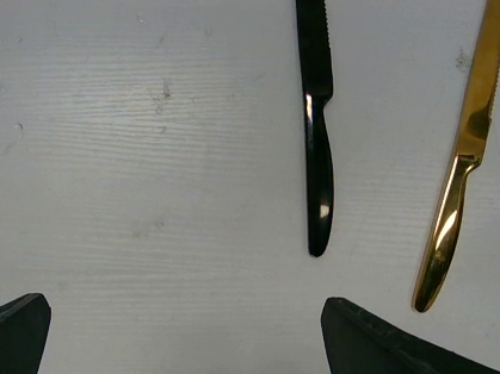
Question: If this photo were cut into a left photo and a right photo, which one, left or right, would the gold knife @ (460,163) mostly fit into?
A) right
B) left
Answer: A) right

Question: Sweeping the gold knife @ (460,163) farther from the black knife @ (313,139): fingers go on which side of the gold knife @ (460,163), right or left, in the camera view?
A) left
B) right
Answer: A) left

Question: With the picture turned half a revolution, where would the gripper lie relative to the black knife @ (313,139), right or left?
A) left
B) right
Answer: B) right

